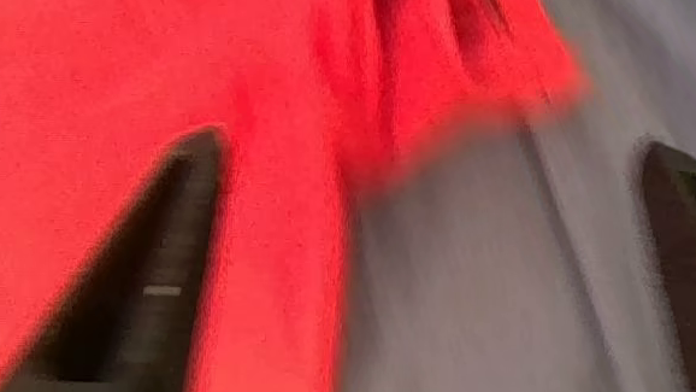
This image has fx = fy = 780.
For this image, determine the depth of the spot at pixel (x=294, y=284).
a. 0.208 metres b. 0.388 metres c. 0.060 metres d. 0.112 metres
a
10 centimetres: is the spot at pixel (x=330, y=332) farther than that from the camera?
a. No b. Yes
b
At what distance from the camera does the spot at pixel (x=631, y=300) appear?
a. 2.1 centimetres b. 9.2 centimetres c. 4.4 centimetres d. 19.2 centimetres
d
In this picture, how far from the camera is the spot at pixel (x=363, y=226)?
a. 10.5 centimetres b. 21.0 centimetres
b
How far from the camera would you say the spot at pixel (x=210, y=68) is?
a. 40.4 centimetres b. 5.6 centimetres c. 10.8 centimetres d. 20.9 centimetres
d
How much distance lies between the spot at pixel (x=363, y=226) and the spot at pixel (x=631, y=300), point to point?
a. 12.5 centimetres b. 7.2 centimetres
b
